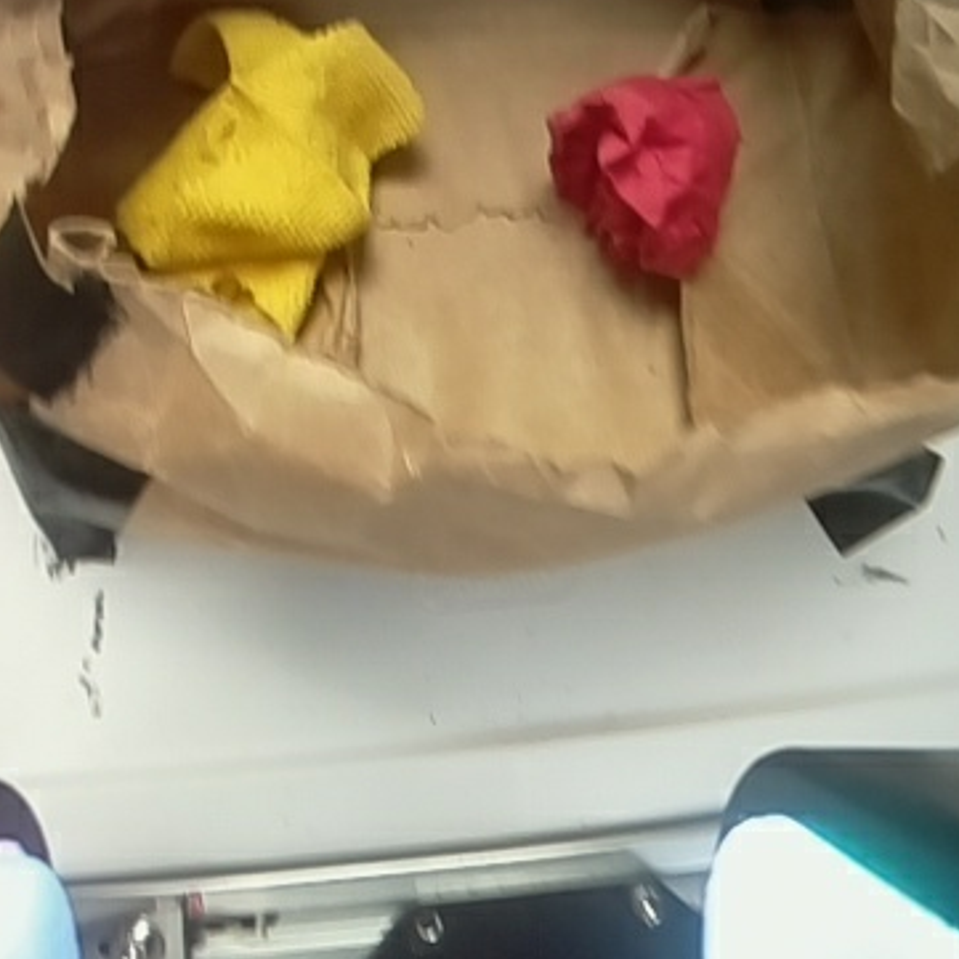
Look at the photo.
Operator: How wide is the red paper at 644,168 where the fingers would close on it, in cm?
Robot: I'd say 5 centimeters.
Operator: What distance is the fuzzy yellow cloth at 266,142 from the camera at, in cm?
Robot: I'd say 24 centimeters.
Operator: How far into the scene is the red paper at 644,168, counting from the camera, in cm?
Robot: Depth: 23 centimeters.
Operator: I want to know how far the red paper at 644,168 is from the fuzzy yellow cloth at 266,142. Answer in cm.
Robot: About 10 centimeters.
